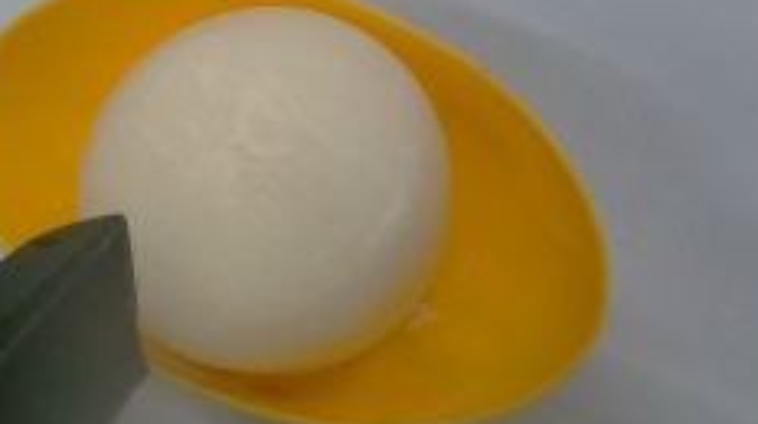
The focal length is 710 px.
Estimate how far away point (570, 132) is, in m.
0.183
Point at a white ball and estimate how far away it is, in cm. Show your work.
Location: (266, 158)
Edge pixels: (185, 29), (359, 347)
Size in pixels = sqrt((359 - 185)^2 + (347 - 29)^2) = 362 px
Real size ≈ 6.6 cm
Depth = focal length * real size / size in pixels = 710 * 6.6 / 362 = 12.9 cm
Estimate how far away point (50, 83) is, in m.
0.151
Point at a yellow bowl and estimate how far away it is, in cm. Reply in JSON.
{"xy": [498, 337], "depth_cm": 13.7}
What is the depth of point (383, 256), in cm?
11.7
